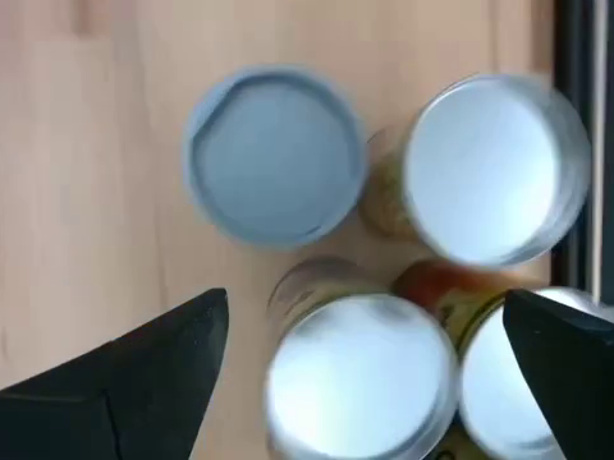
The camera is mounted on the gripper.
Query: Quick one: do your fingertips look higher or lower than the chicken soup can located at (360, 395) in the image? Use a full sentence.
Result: The fingertips are higher in the image.
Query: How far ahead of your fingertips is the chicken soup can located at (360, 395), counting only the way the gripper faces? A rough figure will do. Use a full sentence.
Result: The forward distance from the fingertips along the tool axis to the chicken soup can located at (360, 395) is 3 cm.
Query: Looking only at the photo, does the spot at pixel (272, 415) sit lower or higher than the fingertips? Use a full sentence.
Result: In the photo, the spot at pixel (272, 415) appears lower than the fingertips.
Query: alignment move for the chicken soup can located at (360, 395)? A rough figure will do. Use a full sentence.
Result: Getting the TCP in line with the chicken soup can located at (360, 395) takes 0 cm left and 6 cm down.
